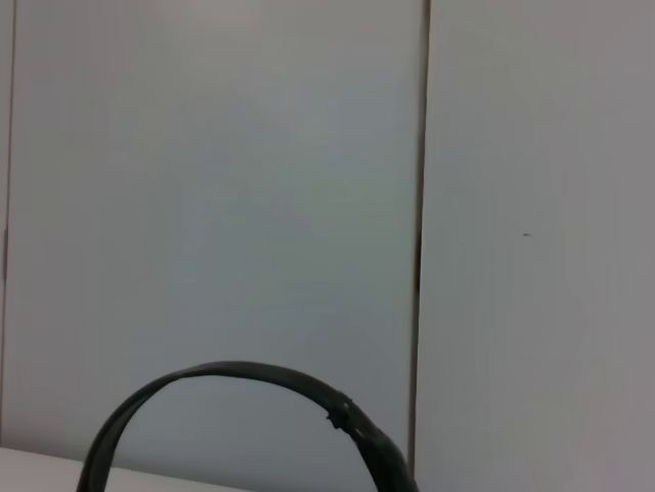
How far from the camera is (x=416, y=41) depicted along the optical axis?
467 millimetres

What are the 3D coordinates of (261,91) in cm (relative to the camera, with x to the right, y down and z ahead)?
(-6.0, -12.8, 51.0)

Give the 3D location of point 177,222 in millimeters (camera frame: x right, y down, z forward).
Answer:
(-135, -21, 534)

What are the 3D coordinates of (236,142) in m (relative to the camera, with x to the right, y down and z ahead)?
(-0.081, -0.087, 0.517)

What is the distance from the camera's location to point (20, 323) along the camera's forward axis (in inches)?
22.93

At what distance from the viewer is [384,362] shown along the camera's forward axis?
47.4cm

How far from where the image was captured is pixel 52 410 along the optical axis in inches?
22.52

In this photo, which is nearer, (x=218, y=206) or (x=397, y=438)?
(x=397, y=438)

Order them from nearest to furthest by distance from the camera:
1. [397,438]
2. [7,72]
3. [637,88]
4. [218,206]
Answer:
[637,88] < [397,438] < [218,206] < [7,72]

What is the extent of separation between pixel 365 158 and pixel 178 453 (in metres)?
0.293

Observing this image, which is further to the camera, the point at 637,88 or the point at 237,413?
the point at 237,413

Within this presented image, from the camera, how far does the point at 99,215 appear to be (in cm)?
55.9

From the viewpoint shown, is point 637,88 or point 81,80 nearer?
point 637,88

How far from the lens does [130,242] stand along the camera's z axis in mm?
549

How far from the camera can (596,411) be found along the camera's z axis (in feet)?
1.391

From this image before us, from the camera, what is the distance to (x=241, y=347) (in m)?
0.513

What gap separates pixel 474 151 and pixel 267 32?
197 millimetres

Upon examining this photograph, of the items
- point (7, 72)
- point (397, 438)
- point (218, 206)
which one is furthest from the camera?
point (7, 72)

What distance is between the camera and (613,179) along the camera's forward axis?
16.59 inches

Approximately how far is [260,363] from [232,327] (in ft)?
0.125

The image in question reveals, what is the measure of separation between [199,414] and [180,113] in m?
0.256

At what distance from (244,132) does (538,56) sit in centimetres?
23.4

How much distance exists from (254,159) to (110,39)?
180 mm
